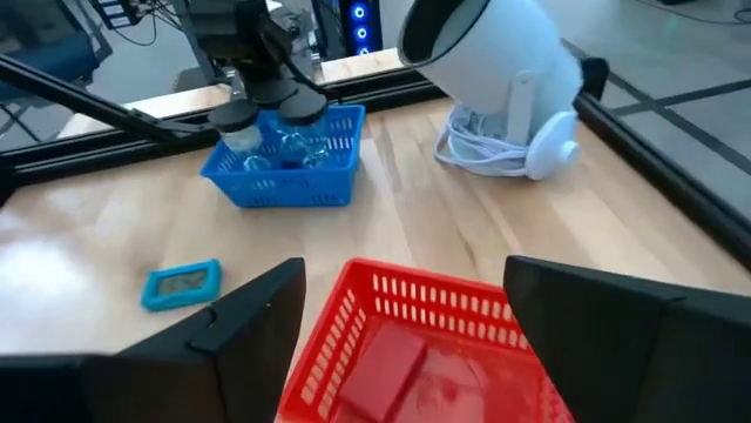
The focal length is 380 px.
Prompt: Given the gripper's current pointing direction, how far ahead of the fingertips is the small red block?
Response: 112 mm

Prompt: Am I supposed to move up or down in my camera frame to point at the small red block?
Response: Down

